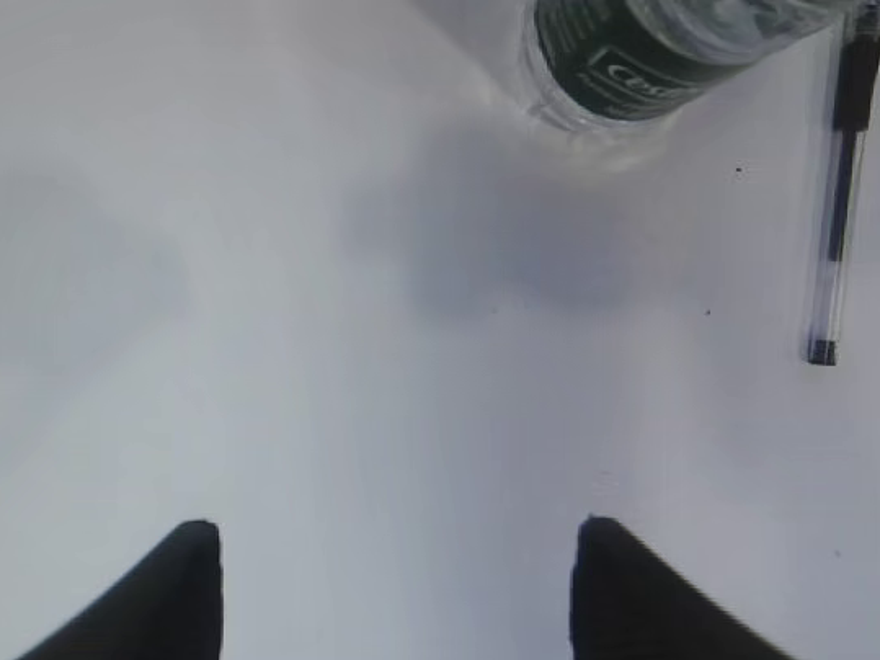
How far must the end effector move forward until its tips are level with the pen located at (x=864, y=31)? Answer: 8.1 inches
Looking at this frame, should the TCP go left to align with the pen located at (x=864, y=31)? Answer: no
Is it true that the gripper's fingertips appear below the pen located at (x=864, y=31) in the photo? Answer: yes
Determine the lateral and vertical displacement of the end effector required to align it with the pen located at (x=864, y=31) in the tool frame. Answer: right by 6.5 inches and up by 3.2 inches
